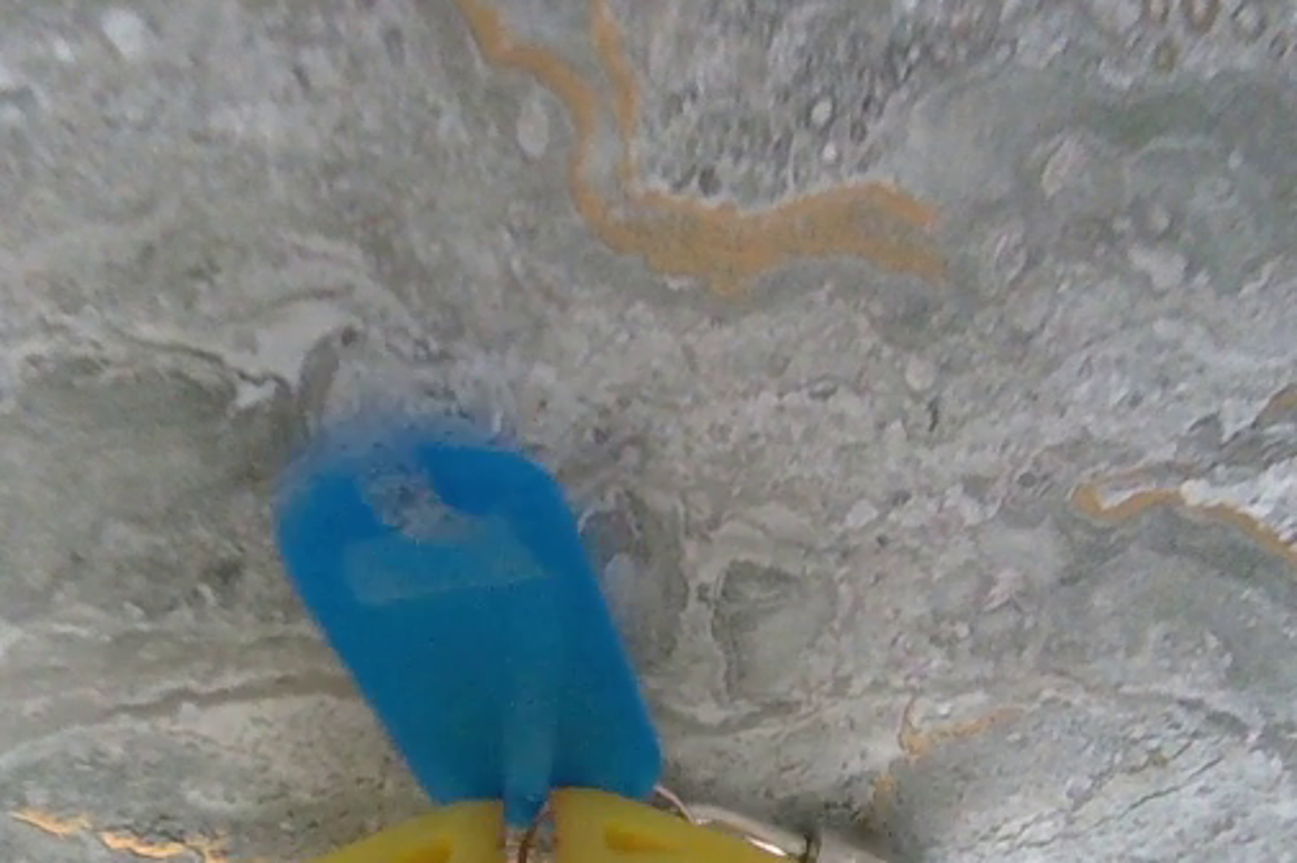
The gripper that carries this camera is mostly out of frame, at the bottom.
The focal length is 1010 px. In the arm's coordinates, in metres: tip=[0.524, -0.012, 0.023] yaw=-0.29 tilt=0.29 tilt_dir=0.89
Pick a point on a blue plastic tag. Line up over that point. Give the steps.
Blue plastic tag: at (466, 620)
Where the gripper would land: (530, 841)
Error right in the image ≈ -0.005 m
Error up in the image ≈ 0.023 m
Image right, in the arm's axes = (cos(yaw), sin(yaw)) = (cos(-0.29), sin(-0.29)) = (0.958, -0.286)
Image up, in the arm's axes = (-sin(yaw), cos(yaw)) = (0.286, 0.958)
Move = error right × image right + error up × image up = -0.005 × (0.958, -0.286) + 0.023 × (0.286, 0.958) = (0.002, 0.023) m
New position = tip + move = (0.524, -0.012) + (0.002, 0.023) = (0.526, 0.011) m
Distance to move = √(0.002² + 0.023²) = 0.023 m
Lined up already (within 0.02 m)? 0.023 ≥ 0.02, so no
